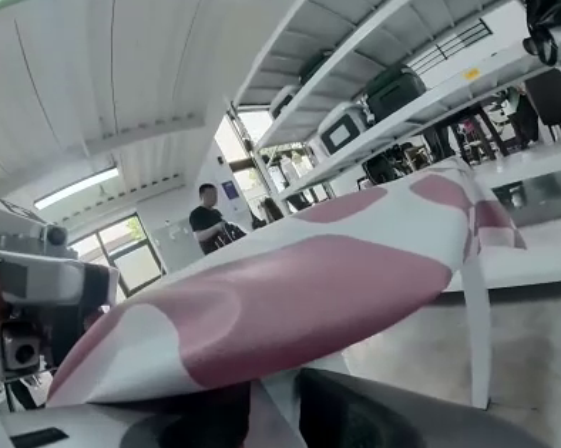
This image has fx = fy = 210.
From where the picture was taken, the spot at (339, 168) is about 1.48 m away.
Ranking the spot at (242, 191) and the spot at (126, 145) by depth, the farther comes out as the spot at (242, 191).
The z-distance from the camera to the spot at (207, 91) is 2.70 m.
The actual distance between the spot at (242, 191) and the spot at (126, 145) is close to 3.22 m.
